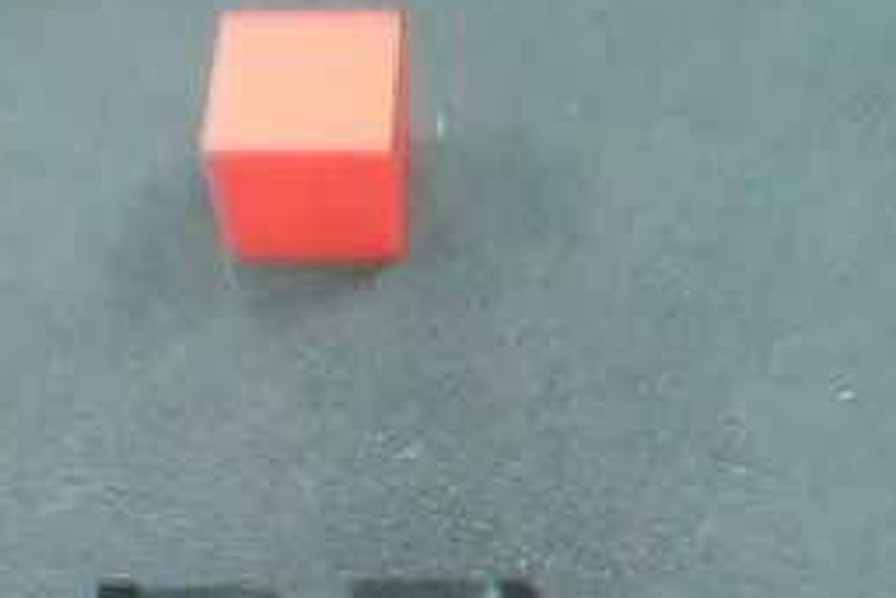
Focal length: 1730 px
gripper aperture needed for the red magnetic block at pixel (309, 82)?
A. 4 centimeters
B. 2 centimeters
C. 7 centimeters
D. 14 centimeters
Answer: A
